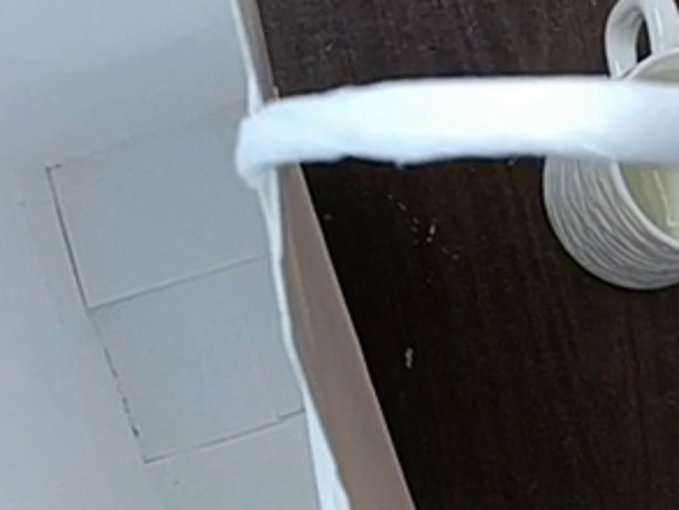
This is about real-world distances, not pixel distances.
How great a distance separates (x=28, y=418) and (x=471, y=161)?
240 mm

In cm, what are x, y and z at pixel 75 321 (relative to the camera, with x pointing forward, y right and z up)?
(29.1, -10.1, -2.6)

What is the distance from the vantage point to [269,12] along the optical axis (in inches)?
15.34

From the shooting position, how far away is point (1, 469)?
8.21 inches

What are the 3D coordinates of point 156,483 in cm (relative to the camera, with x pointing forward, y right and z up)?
(32.5, -7.9, -9.9)

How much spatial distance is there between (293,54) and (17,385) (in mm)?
224

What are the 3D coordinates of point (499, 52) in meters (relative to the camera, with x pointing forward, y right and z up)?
(0.389, 0.082, 0.103)

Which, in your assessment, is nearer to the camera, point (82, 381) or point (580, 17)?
point (82, 381)

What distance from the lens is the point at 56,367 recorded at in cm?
26.4

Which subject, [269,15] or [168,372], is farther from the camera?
[269,15]

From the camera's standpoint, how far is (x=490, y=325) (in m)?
0.371

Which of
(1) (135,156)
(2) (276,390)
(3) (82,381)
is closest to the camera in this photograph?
(3) (82,381)

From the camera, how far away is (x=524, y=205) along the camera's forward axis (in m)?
0.379

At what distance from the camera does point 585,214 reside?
33.2 cm

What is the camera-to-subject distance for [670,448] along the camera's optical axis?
36.4 cm

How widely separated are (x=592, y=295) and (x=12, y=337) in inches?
10.45

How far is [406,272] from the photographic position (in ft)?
1.227

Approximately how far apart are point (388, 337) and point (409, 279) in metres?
0.029

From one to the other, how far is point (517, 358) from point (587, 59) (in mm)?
159

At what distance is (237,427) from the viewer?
346 millimetres

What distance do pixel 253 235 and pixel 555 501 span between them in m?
0.192

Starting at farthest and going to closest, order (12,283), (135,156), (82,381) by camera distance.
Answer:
1. (135,156)
2. (82,381)
3. (12,283)
